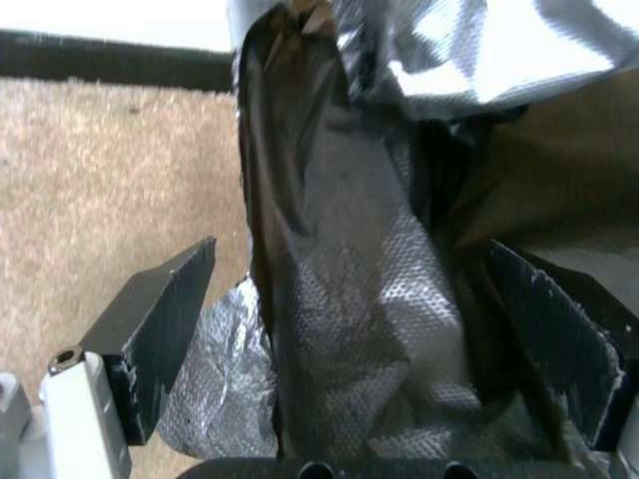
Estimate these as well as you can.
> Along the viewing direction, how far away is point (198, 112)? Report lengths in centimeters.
The depth is 43.6 cm.
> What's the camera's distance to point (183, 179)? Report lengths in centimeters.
Maybe 40.8 cm.
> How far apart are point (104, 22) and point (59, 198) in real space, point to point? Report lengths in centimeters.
16.0 cm
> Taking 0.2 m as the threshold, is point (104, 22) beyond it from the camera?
yes
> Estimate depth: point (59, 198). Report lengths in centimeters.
37.4 cm.
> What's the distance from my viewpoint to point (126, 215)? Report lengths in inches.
Roughly 15.1 in from the viewpoint.
